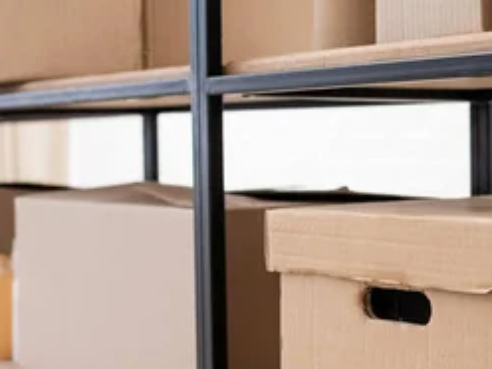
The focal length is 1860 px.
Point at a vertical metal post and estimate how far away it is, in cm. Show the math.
Location: (483, 149)
Edge pixels: (483, 102), (483, 193)
Span in pixels = 193 - 102 = 91 px
Physical span ≈ 13.1 cm
Depth = focal length × physical span / span in pixels = 1860 × 13.1 / 91 = 267.8 cm
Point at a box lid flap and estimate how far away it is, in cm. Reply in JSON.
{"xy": [411, 239], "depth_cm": 197.4}
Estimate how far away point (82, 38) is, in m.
2.497
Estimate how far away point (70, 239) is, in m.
2.448
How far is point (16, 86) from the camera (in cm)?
253.1
